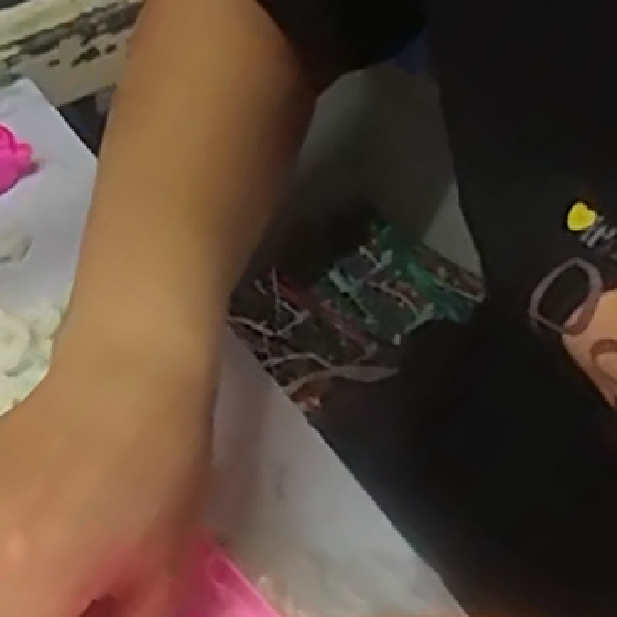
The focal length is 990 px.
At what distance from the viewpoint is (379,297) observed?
3.156 feet

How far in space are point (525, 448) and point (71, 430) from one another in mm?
250

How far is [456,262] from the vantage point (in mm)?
1033

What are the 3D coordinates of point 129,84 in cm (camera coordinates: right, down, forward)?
(-7.3, -8.8, 41.2)

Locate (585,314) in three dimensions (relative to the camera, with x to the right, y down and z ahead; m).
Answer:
(0.069, 0.003, 0.266)

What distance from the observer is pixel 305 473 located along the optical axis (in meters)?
0.39

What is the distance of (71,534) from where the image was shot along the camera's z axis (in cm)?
24.9

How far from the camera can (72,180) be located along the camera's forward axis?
52.2cm

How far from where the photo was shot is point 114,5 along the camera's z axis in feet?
2.01

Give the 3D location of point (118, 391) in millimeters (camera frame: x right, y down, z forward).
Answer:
(-55, 24, 283)

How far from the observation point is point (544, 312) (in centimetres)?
27.6

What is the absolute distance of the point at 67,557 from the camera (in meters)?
0.25

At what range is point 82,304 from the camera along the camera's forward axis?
0.33 meters

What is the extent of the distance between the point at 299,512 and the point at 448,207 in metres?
0.71
